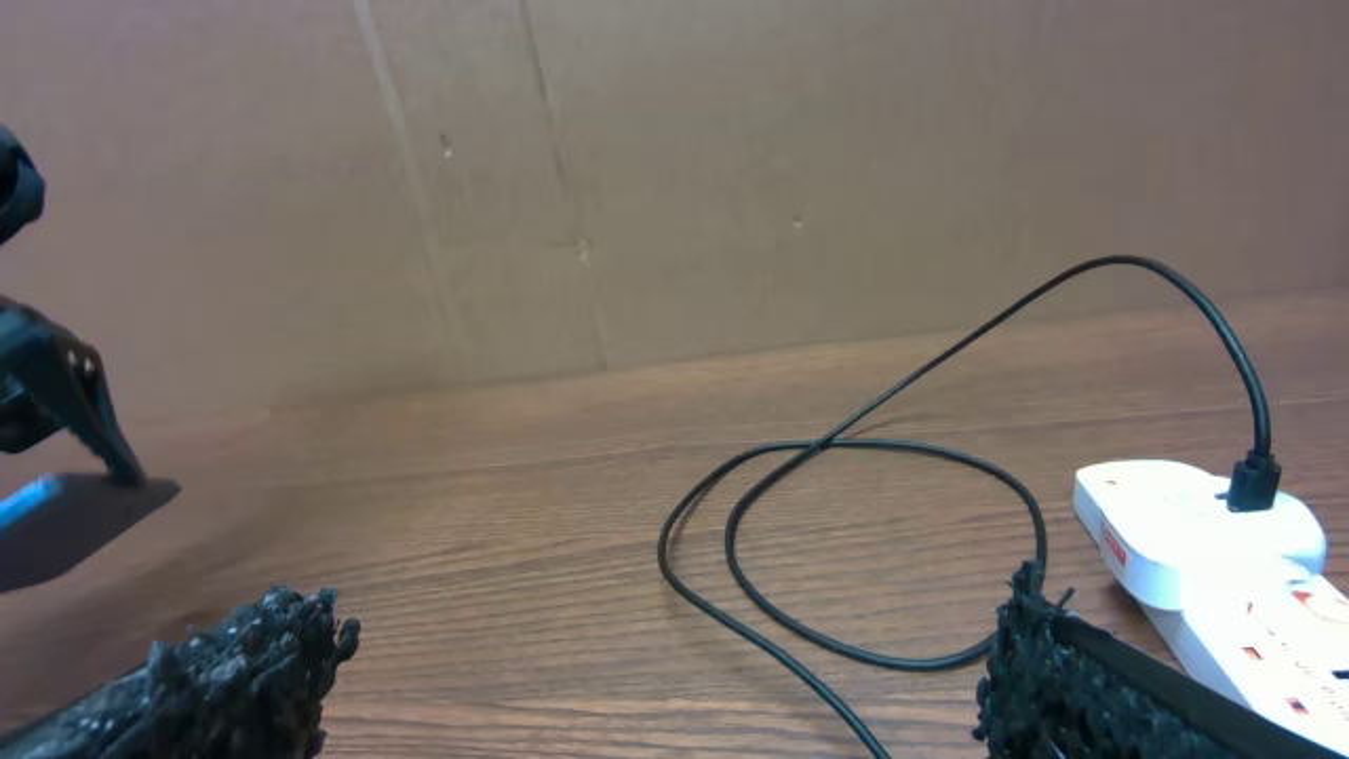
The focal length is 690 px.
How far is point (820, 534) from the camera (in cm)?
39.5
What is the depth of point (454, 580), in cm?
41.7
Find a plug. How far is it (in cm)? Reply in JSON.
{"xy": [1257, 473], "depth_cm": 26.4}
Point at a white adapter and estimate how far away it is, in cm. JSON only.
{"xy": [1219, 568], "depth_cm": 26.4}
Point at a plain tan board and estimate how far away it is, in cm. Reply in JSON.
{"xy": [854, 159], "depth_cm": 56.2}
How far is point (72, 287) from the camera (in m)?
0.70
